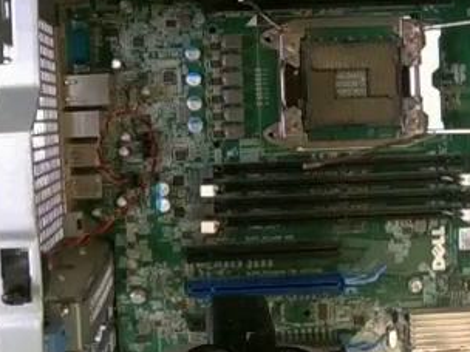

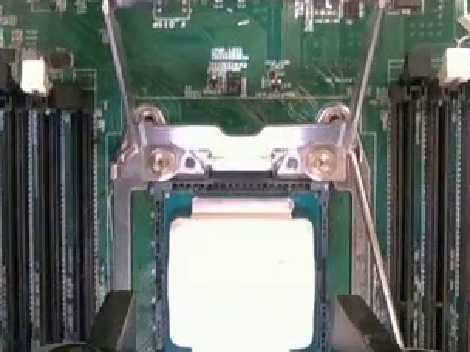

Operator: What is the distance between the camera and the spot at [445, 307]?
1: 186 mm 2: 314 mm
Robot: 1: 186 mm
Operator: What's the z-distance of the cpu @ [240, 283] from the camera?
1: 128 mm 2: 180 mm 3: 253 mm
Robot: 2: 180 mm
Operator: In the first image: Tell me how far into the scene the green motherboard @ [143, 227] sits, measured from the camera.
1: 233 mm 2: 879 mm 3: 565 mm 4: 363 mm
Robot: 4: 363 mm
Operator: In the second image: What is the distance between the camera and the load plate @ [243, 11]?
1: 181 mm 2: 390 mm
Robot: 1: 181 mm
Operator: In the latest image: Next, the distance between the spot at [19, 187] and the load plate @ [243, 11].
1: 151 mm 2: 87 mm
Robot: 2: 87 mm
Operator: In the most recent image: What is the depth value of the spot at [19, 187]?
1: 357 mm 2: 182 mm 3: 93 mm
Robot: 2: 182 mm
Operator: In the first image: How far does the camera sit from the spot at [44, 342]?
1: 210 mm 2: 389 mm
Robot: 1: 210 mm
